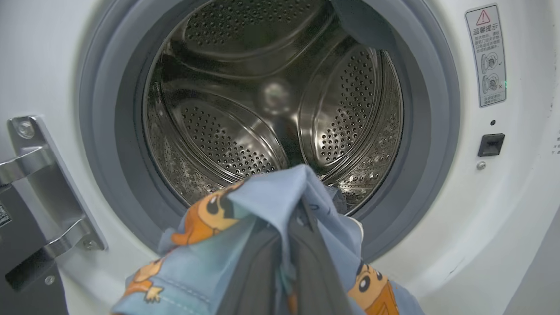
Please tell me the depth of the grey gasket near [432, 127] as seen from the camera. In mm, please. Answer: About 215 mm.
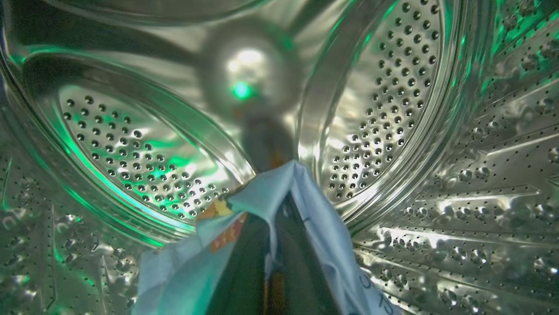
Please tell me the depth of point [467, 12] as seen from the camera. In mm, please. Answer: About 222 mm.
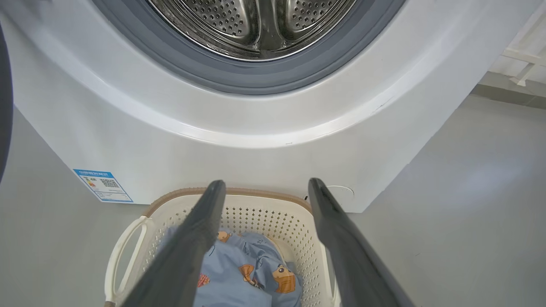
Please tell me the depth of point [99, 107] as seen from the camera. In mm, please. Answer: About 264 mm.
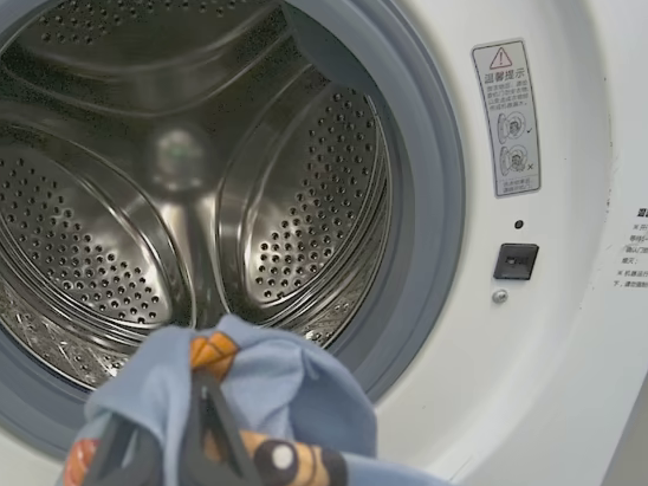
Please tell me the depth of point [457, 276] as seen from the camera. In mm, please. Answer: About 379 mm.
